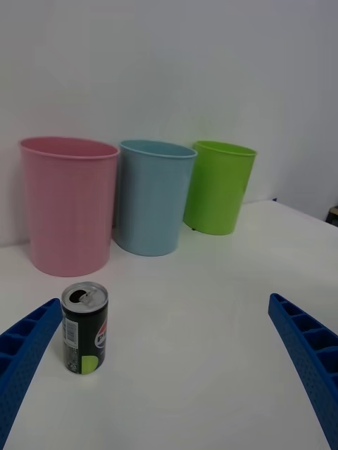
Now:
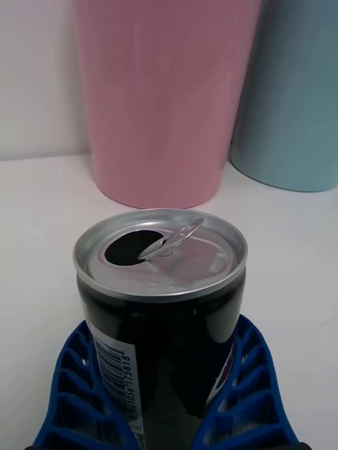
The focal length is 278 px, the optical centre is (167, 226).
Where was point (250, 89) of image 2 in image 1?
[120, 205]
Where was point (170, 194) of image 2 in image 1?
[79, 266]
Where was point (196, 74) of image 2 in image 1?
[88, 213]
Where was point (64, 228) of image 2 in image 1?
[19, 291]
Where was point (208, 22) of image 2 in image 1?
[91, 194]
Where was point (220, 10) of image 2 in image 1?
[96, 190]
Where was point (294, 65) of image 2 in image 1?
[137, 198]
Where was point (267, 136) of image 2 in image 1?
[131, 229]
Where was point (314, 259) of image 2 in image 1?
[153, 290]
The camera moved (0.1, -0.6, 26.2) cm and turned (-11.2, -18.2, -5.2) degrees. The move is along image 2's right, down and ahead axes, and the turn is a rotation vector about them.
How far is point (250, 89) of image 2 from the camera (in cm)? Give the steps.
Same point in image 1: (120, 205)
Lens distortion: small
Without the rotation = (120, 205) rotated by (11.2, 18.2, 5.2) degrees = (214, 148)
Disparity in y = 148 - 89 = 59 px
Pixels from centre = 148 - 226 = -78 px
Depth = (focal length * move down - pixels from centre * move ahead) / disparity = (278 * (-0.6) - (-78) * 26.2) / 59 = (-166.8 - (-2043.6)) / 59 = 1876.8 / 59 = 31.8 cm
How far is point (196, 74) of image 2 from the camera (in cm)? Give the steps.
Same point in image 1: (88, 213)
Lens distortion: small
Without the rotation = (88, 213) rotated by (11.2, 18.2, 5.2) degrees = (181, 155)
Disparity in y = 155 - 74 = 81 px
Pixels from centre = 155 - 226 = -71 px
Depth = (focal length * move down - pixels from centre * move ahead) / disparity = (278 * (-0.6) - (-71) * 26.2) / 81 = (-166.8 - (-1860.2)) / 81 = 1693.4 / 81 = 20.9 cm
